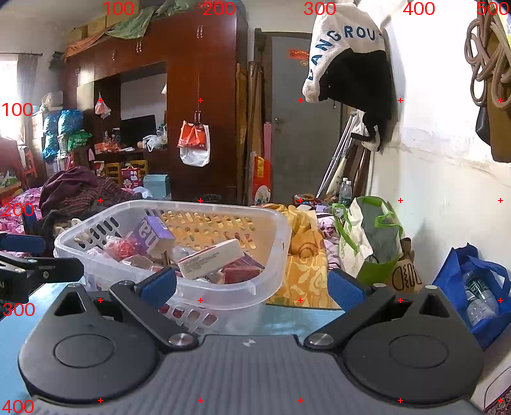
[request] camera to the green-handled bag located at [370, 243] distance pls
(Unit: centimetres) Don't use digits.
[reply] Sixty-five centimetres
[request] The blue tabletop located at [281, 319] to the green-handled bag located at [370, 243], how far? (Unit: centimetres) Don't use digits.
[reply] Forty-seven centimetres
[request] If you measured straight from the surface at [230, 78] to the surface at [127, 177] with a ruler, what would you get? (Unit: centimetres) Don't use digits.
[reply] One hundred fifty-six centimetres
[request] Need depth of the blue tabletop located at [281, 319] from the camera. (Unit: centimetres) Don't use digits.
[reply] Thirty centimetres
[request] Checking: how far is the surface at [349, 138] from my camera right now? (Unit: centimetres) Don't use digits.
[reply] One hundred sixty-two centimetres
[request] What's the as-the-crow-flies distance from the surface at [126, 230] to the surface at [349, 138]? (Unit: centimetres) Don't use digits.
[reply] One hundred sixty-seven centimetres
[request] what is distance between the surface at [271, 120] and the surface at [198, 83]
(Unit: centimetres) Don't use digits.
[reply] Eighty-nine centimetres
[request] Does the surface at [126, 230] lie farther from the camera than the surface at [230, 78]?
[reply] No
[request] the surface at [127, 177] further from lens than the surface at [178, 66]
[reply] Yes
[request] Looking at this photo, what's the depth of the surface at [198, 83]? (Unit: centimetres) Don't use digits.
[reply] Two hundred fourteen centimetres
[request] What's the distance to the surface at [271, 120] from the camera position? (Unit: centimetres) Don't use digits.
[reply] Two hundred forty-eight centimetres
